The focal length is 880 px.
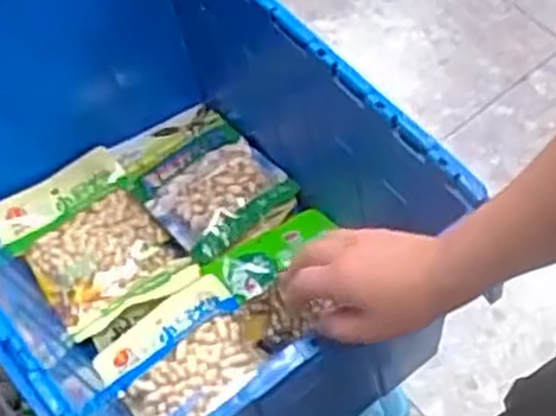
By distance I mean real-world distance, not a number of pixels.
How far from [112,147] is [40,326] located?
0.924ft

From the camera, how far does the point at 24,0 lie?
41.05 inches

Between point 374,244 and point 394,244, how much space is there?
1.8 centimetres

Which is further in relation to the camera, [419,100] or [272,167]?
[419,100]

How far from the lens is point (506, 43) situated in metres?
1.776

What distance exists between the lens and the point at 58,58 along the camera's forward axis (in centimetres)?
111.9

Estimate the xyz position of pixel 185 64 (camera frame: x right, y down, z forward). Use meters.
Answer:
(-0.117, -0.187, 1.206)

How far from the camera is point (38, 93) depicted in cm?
114.0

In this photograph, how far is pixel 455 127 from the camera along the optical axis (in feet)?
5.611

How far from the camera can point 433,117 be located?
1720 mm

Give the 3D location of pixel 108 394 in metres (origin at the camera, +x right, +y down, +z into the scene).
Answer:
(-0.180, 0.202, 0.977)

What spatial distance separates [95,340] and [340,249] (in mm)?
452

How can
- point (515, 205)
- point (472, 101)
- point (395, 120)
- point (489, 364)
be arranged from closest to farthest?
point (515, 205)
point (395, 120)
point (489, 364)
point (472, 101)

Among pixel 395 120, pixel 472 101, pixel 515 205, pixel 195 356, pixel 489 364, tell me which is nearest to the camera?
pixel 515 205

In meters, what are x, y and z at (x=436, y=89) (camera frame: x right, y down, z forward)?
(0.319, -0.237, 1.758)

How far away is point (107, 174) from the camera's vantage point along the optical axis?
3.854 ft

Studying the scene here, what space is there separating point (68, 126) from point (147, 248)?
208 mm

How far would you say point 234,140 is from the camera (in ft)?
3.879

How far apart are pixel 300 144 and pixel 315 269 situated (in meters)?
0.419

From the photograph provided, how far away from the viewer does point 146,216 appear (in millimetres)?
1139

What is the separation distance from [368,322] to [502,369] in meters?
0.846

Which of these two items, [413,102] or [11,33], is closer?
[11,33]
